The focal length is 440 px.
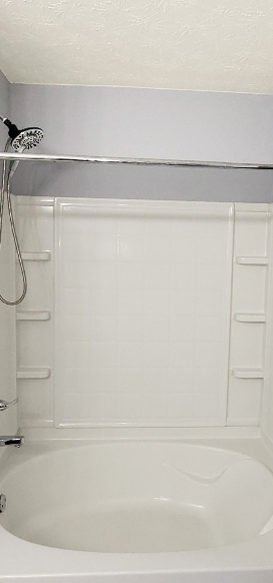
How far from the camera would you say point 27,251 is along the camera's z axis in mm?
2114

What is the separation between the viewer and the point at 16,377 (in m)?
2.18

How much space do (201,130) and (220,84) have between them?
0.22 meters

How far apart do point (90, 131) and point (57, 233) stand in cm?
51

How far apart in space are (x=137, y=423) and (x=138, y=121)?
1.51 m

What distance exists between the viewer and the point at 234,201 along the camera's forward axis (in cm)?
216

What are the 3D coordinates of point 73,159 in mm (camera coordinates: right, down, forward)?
(-195, -414, 1363)

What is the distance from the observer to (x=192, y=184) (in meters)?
2.14

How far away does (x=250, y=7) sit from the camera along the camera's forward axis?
1.35 metres

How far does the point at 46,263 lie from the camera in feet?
7.01

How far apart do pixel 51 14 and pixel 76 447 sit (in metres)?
1.82

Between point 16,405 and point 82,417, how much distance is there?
34 cm

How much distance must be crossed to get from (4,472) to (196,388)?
98 cm

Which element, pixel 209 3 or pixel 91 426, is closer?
pixel 209 3

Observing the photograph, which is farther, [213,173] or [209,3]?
[213,173]

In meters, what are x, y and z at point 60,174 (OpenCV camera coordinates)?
(-0.36, -0.57, 2.10)

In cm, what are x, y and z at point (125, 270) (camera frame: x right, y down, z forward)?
(-5, -10, 216)

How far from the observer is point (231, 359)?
224 centimetres

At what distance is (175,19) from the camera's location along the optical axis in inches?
56.6

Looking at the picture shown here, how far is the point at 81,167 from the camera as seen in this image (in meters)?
2.10

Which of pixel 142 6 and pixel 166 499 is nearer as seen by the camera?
pixel 142 6
